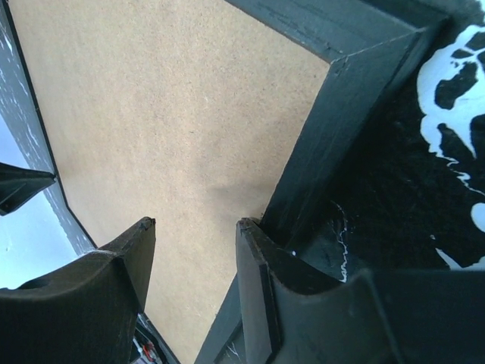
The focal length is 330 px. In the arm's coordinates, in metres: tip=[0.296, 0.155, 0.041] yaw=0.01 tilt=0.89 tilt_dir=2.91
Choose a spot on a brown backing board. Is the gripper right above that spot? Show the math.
Brown backing board: at (177, 87)
Spot straight below the gripper: (231, 201)
Error right in the picture ≈ -0.038 m
Error up in the picture ≈ 0.046 m
Picture right, in the arm's axes = (cos(yaw), sin(yaw)) = (cos(0.01), sin(0.01)) = (1.000, 0.010)
Picture up, in the arm's axes = (-sin(yaw), cos(yaw)) = (-0.010, 1.000)
Move = error right * picture right + error up * picture up = -0.038 * (1.000, 0.010) + 0.046 * (-0.010, 1.000) = (-0.038, 0.046) m
Target = tip + move = (0.296, 0.155) + (-0.038, 0.046) = (0.258, 0.201) m
Distance to move = sqrt((-0.038)^2 + 0.046^2) = 0.060 m
Lined up (within 0.02 m)? 0.060 >= 0.02, so no
